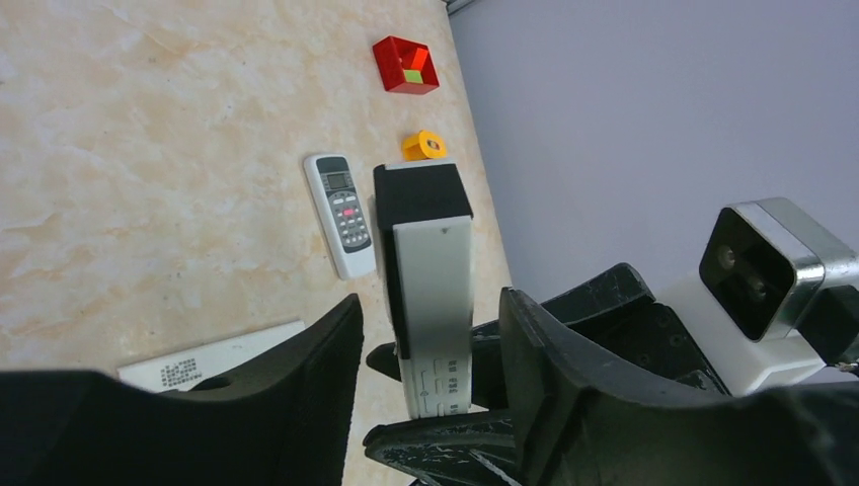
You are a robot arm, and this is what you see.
How long does the remote control at pixel x=326, y=166 measure from end to end? In cm, please. Leave out the unit. -> 13.2
